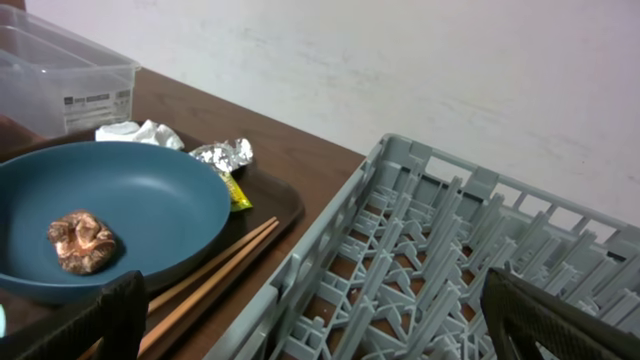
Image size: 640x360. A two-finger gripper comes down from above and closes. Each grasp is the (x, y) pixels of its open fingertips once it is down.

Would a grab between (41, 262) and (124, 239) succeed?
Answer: Yes

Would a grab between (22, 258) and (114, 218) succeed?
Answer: Yes

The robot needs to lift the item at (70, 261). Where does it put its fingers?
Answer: [[37, 261], [122, 234]]

